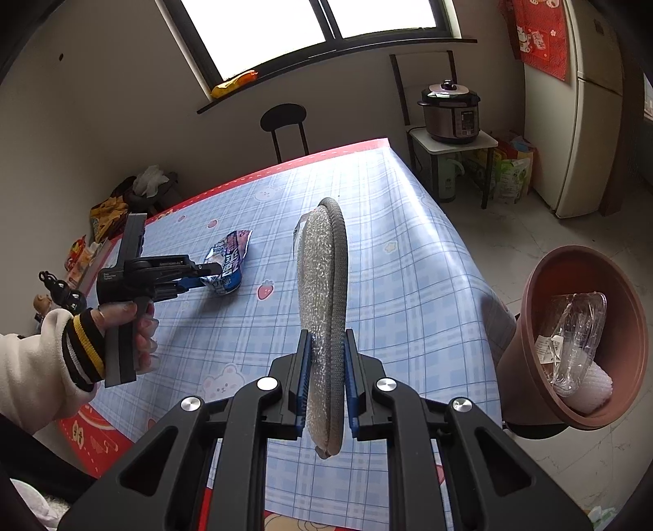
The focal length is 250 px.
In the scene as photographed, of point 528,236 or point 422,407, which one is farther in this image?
point 528,236

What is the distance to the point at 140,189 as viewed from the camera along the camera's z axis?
3.519 feet

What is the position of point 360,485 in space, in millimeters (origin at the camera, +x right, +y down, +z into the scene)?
(30, 181, 155)

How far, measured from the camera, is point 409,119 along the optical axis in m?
1.161

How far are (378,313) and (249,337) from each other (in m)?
0.158

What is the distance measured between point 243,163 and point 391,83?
3.106ft

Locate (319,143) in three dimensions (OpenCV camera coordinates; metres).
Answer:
(-0.032, -0.717, 1.280)

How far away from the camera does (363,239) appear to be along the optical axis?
32.9 centimetres

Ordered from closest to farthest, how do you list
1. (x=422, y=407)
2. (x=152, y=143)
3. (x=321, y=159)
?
(x=422, y=407)
(x=321, y=159)
(x=152, y=143)

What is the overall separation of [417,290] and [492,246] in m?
1.116

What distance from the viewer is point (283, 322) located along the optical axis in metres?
0.291

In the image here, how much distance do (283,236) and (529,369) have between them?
1.264 feet

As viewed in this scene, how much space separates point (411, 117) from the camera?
3.786 ft

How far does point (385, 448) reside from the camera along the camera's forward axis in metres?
0.168

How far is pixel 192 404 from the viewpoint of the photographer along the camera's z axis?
0.061 metres

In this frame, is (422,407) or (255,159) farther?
(255,159)

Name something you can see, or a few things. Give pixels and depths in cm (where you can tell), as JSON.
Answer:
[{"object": "grey slipper", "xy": [321, 295], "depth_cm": 11.5}, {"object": "brown bin", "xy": [543, 326]}]

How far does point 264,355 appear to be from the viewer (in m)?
0.270
